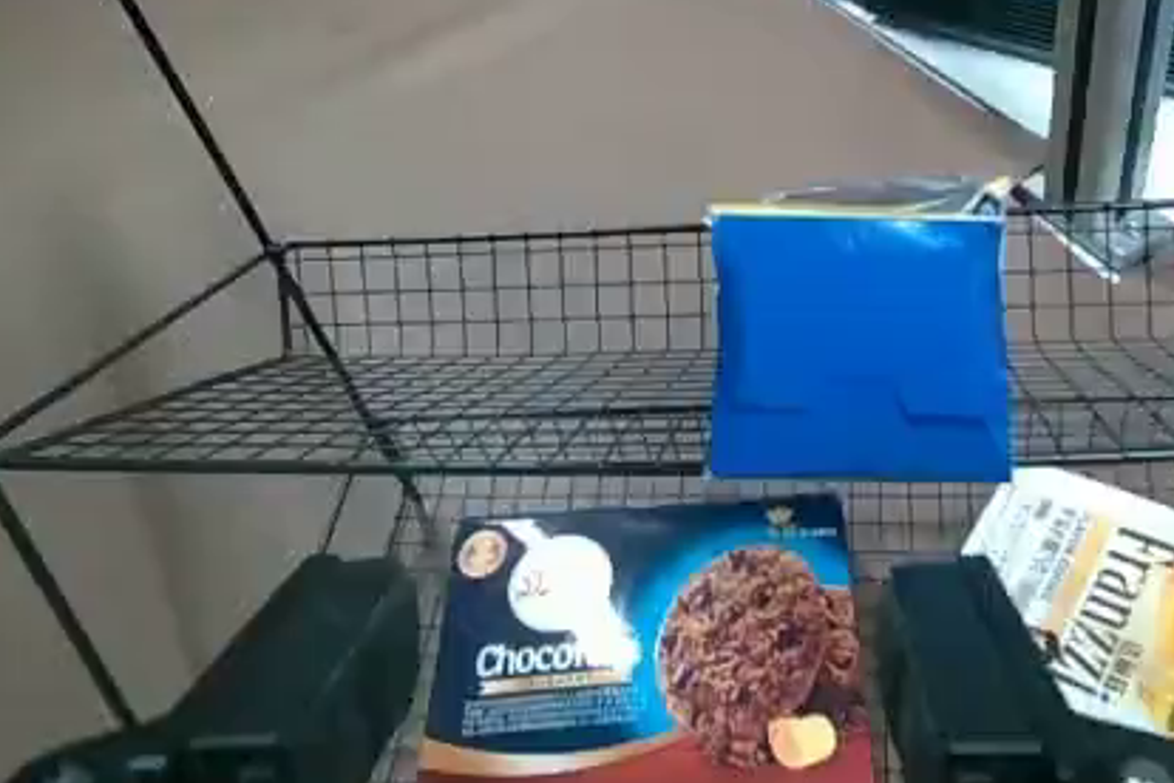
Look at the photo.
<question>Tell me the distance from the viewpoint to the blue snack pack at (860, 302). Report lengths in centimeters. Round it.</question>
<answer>21 cm</answer>
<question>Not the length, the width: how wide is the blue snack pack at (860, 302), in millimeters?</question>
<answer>53 mm</answer>
